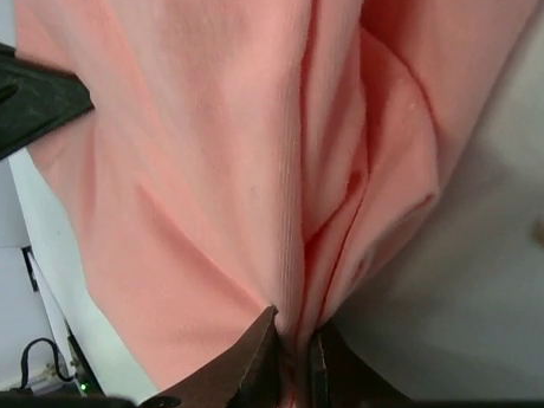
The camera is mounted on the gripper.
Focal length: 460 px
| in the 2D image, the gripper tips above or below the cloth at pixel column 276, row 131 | Below. |
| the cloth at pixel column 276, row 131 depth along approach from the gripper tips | 0.010 meters. |
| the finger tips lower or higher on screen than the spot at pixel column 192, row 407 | Higher. |
